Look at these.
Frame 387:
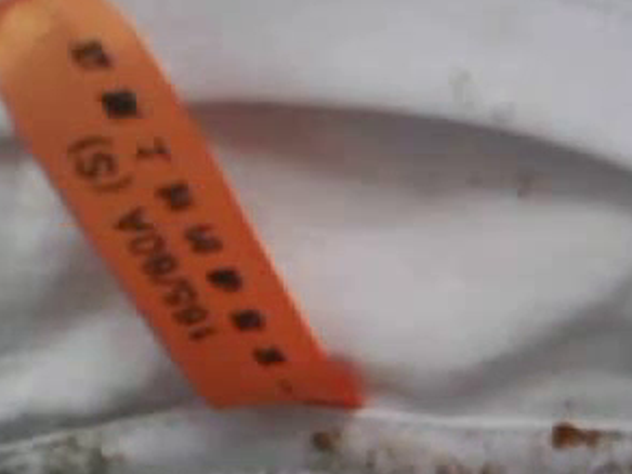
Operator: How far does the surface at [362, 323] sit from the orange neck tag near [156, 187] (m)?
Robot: Best guess: 0.027 meters.
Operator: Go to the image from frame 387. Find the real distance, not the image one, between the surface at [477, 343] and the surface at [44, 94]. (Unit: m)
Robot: Around 0.049 meters, point to point.
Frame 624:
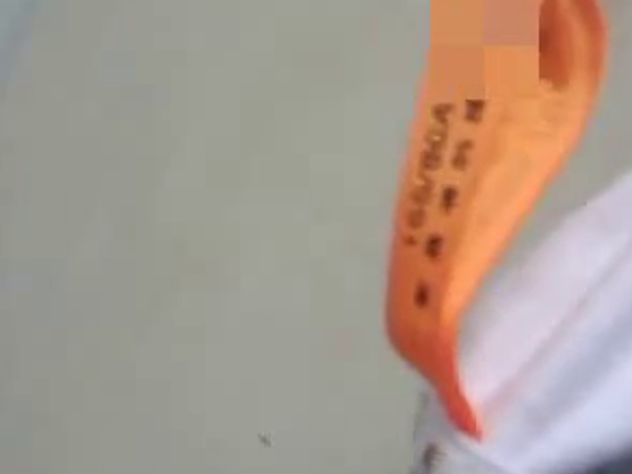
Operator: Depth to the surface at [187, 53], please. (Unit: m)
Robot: Depth: 0.437 meters.
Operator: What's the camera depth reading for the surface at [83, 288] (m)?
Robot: About 0.475 meters.
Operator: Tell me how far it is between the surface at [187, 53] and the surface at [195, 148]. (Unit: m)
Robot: About 0.038 meters, straight-line.
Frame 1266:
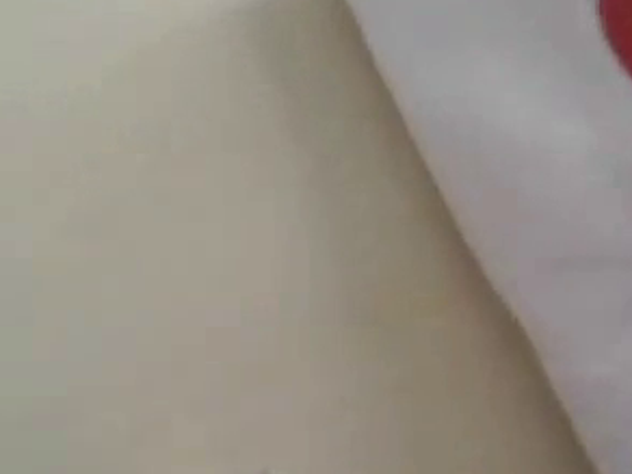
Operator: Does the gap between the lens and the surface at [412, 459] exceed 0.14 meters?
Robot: yes
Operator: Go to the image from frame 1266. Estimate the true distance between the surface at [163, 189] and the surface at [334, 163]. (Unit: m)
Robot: Around 0.050 meters, point to point.
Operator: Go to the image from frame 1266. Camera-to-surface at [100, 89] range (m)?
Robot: Close to 0.329 meters.
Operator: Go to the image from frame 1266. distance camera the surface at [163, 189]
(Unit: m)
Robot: About 0.319 meters.
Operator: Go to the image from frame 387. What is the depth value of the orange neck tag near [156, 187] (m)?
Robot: Maybe 0.101 meters.
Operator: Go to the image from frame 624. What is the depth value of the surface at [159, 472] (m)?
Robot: Looks like 0.445 meters.
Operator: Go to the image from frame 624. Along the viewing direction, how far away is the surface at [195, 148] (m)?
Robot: I'd say 0.434 meters.
